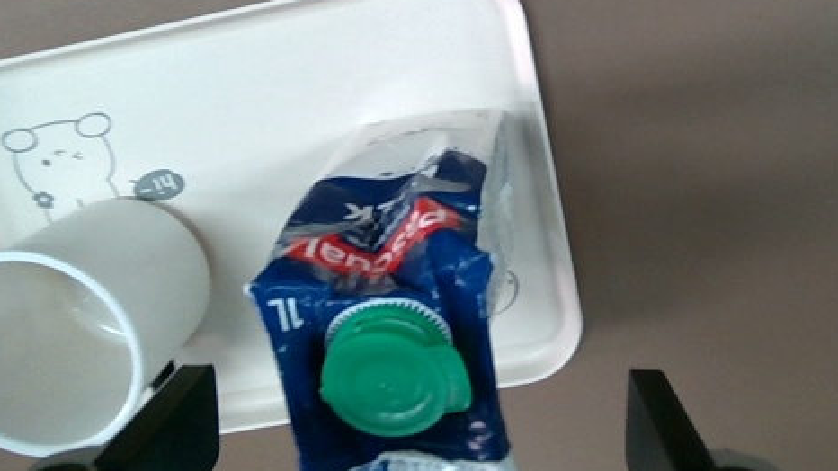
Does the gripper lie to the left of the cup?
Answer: No
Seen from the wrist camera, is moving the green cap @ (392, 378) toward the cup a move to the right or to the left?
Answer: left
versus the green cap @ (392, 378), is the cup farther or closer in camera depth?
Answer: farther
